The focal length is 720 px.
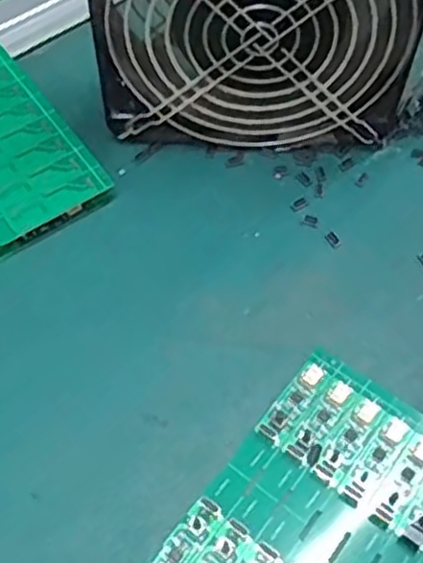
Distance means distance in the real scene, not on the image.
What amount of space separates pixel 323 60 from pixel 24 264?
17.0cm

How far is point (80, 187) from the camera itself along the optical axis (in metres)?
0.355

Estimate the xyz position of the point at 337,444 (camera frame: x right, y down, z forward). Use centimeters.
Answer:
(5.3, 6.9, 30.0)

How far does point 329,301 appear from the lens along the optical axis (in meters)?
0.337

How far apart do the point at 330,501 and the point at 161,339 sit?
0.102 metres

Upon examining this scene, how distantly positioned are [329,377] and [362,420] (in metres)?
0.024

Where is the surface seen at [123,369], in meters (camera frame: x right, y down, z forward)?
(-0.038, 0.039, 0.319)

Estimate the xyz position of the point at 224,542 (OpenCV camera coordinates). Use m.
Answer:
(0.006, 0.101, 0.279)

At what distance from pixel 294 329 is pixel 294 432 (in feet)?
0.162

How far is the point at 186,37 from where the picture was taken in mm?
326

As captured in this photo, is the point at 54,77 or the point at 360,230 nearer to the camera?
the point at 360,230

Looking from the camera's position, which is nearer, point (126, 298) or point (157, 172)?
point (126, 298)

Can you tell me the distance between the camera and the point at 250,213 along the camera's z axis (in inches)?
14.30

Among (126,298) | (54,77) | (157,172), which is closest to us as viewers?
(126,298)

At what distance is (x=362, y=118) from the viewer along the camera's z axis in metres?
0.367

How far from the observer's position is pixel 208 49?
329mm

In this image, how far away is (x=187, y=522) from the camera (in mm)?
283

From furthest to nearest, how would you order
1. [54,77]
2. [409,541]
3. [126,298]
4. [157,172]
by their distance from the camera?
[54,77] → [157,172] → [126,298] → [409,541]

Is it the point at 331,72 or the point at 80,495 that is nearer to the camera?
the point at 80,495

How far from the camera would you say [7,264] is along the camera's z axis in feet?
1.136

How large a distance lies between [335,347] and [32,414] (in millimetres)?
135

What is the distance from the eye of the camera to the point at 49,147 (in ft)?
1.199

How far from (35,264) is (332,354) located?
0.474 ft
